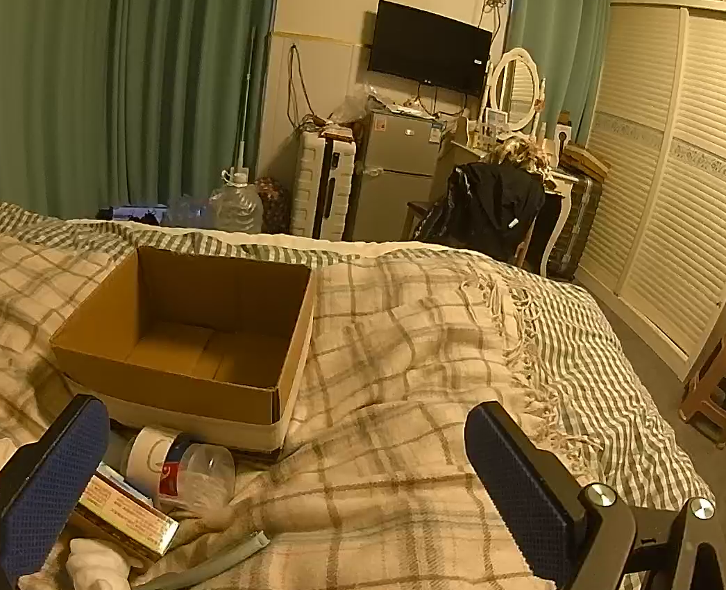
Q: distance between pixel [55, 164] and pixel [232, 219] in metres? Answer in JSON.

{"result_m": 0.87}

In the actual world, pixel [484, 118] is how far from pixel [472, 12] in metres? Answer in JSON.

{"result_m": 0.68}

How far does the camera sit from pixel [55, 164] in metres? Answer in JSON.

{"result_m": 1.44}

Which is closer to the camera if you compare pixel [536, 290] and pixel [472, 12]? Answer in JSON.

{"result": "pixel [536, 290]"}

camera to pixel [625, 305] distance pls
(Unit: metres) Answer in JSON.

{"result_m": 2.31}

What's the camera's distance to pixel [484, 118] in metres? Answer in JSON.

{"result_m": 2.36}

